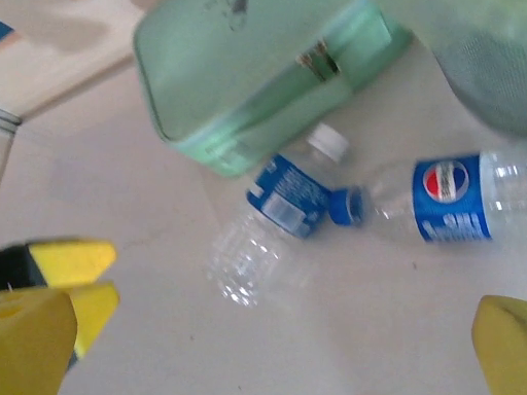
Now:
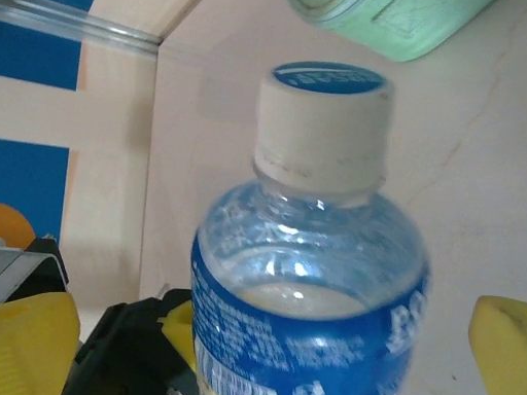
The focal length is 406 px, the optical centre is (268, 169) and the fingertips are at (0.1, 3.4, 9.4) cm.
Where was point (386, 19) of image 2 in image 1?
[215, 152]
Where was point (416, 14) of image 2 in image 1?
[232, 153]
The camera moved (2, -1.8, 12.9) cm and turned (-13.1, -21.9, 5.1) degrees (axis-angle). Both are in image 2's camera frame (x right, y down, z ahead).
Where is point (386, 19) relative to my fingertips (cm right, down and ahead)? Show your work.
Match in image 1: (215, 152)
Lens distortion: small
With the camera's turn undone = (215, 152) rotated by (13.1, 21.9, -5.1) degrees = (368, 52)
Parallax in y = 52 - 19 = 33 px
Pixels from centre = 52 - 169 = -117 px
Depth = (focal length * move down - pixels from centre * move ahead) / parallax = (406 * (-1.8) - (-117) * 12.9) / 33 = (-730.8 - (-1509.3)) / 33 = 778.5 / 33 = 23.6 cm
Right of the camera = (x - centre x) * depth / focal length = (386 - 268) * 23.6 / 406 = 6.9 cm
Down from the camera = (y - centre y) * depth / focal length = (19 - 169) * 23.6 / 406 = -8.7 cm
From the fingertips = (right, down, depth) - fingertips = (6.9, -8.7, 23.6) - (0.1, 3.4, 9.4) = (6.8, -12.1, 14.2) cm
If I closed now, would that point be between the fingertips? no
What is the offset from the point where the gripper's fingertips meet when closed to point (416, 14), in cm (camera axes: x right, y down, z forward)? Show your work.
Match in image 1: (232, 153)
Lens distortion: small
With the camera's turn undone = (232, 153) rotated by (13.1, 21.9, -5.1) degrees = (387, 50)
Parallax in y = 50 - 14 = 36 px
Pixels from centre = 50 - 169 = -119 px
Depth = (focal length * move down - pixels from centre * move ahead) / parallax = (406 * (-1.8) - (-119) * 12.9) / 36 = (-730.8 - (-1535.1)) / 36 = 804.3 / 36 = 22.3 cm
Right of the camera = (x - centre x) * depth / focal length = (416 - 268) * 22.3 / 406 = 8.1 cm
Down from the camera = (y - centre y) * depth / focal length = (14 - 169) * 22.3 / 406 = -8.5 cm
From the fingertips = (right, down, depth) - fingertips = (8.1, -8.5, 22.3) - (0.1, 3.4, 9.4) = (8.0, -11.9, 12.9) cm
If I closed now, would that point be between the fingertips? no
